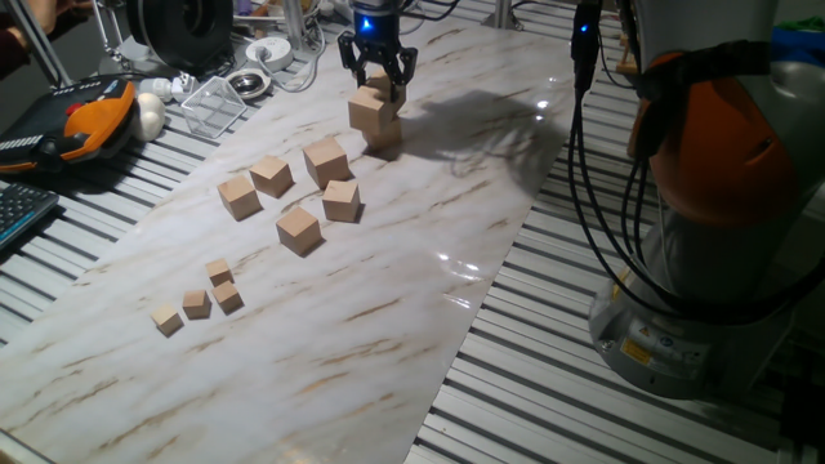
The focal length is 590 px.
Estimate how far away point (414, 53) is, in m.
0.991
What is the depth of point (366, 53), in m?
1.004
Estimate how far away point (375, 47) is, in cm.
99.8
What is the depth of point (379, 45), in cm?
99.3
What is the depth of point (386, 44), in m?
0.986
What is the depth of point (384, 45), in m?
0.989
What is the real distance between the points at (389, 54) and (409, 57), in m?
0.037
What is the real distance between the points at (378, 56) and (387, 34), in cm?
4.9
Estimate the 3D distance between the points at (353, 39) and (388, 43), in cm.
6.8
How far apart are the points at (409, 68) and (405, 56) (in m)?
0.024
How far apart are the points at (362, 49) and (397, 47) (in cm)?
6.0
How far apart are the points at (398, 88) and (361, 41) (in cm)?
10.1
